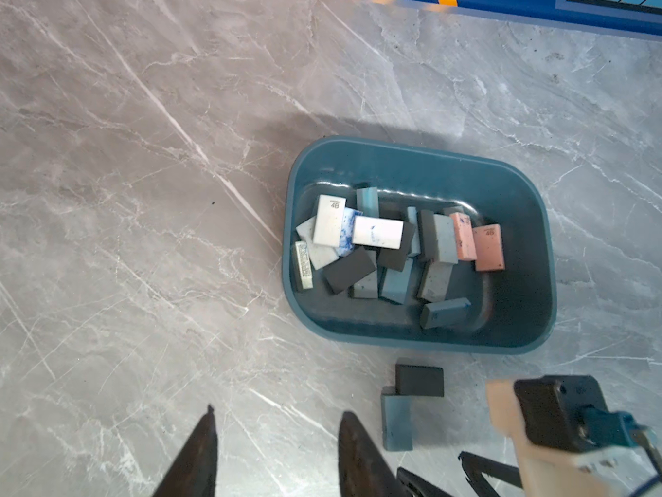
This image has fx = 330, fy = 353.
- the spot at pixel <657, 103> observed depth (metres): 0.523
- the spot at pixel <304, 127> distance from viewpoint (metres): 0.357
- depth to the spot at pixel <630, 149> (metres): 0.488
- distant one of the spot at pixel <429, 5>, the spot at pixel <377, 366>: spot at pixel <429, 5>
